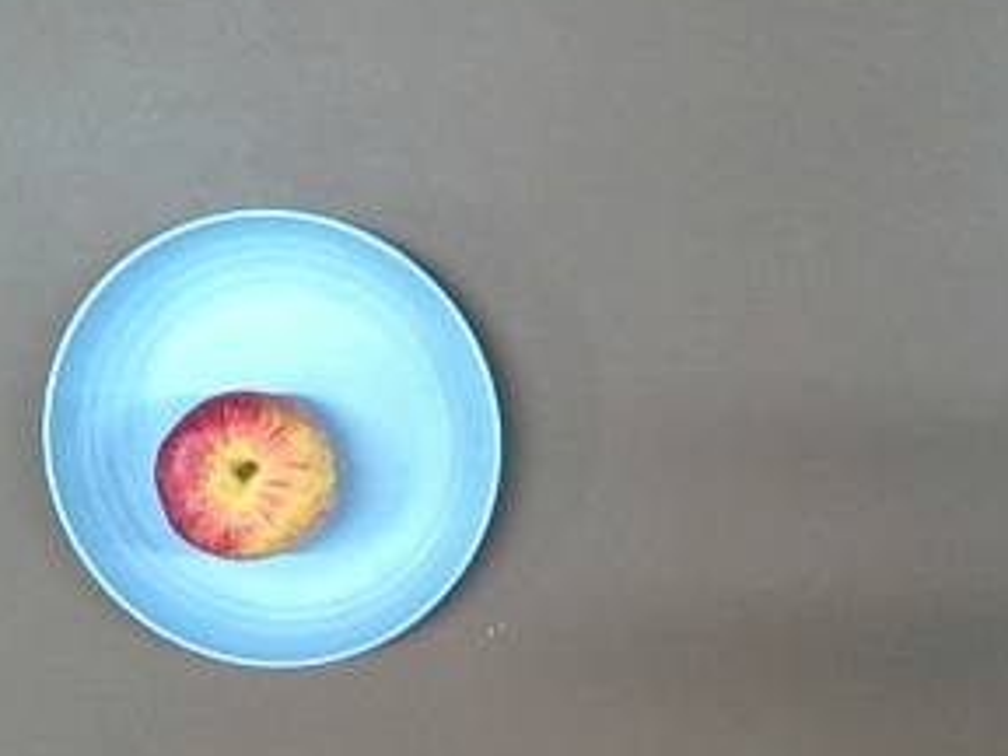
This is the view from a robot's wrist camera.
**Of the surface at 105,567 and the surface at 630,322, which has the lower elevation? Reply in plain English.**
The surface at 630,322 is lower.

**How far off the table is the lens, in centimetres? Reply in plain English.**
It's 60.6 cm up.

